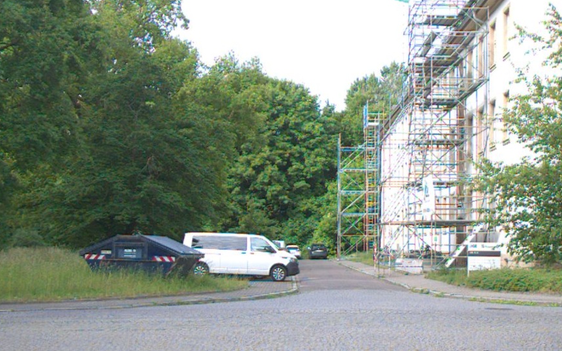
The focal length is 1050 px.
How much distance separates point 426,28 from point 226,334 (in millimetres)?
40566

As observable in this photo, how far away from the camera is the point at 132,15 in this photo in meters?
67.8

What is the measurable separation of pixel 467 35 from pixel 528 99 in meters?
19.0

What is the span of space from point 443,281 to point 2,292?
18239 mm

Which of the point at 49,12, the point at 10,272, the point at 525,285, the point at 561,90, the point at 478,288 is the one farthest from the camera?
the point at 49,12

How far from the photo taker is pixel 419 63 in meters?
55.2

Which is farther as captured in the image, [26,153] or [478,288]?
[26,153]

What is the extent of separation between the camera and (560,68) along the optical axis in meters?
39.6

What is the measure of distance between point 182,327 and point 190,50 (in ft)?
184

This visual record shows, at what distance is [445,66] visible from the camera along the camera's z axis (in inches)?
2191

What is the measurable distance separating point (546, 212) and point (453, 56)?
64.8 feet

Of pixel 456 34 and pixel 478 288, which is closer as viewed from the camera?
pixel 478 288

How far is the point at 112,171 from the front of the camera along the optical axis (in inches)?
2390

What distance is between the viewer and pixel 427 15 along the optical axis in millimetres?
53066

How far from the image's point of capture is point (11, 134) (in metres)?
46.7

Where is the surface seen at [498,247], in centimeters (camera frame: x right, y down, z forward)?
(824, 260, 3932)

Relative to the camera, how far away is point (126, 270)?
1288 inches

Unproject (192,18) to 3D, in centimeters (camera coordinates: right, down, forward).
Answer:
(-618, -1052, 7509)

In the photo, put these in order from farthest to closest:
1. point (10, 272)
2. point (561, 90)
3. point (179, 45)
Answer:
point (179, 45)
point (561, 90)
point (10, 272)

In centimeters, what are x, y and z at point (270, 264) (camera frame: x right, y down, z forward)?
(-47, 372, 4567)

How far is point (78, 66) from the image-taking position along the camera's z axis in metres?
49.3

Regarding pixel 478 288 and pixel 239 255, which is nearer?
pixel 478 288

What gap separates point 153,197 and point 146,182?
131 inches
